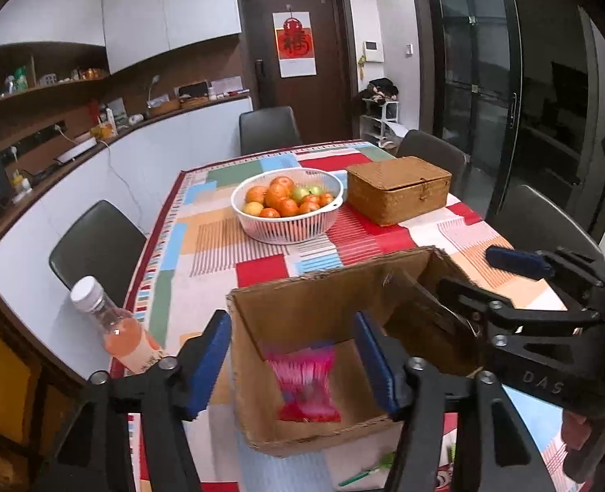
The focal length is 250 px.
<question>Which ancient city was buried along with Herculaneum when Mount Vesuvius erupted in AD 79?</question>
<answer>Pompeii</answer>
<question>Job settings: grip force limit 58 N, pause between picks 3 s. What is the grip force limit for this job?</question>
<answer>58 N</answer>
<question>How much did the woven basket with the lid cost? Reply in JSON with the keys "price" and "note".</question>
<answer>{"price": null, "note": "The photo doesn't show what the basket cost, so I can't tell."}</answer>
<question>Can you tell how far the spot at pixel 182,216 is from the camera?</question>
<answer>2 feet.</answer>
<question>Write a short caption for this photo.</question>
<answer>Black gripper arms reach towards an open cardboard box on a dining table with a patchwork-style cloth.</answer>
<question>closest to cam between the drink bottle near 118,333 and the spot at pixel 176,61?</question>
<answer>The drink bottle near 118,333.</answer>
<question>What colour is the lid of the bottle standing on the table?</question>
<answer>The bottle's lid is white.</answer>
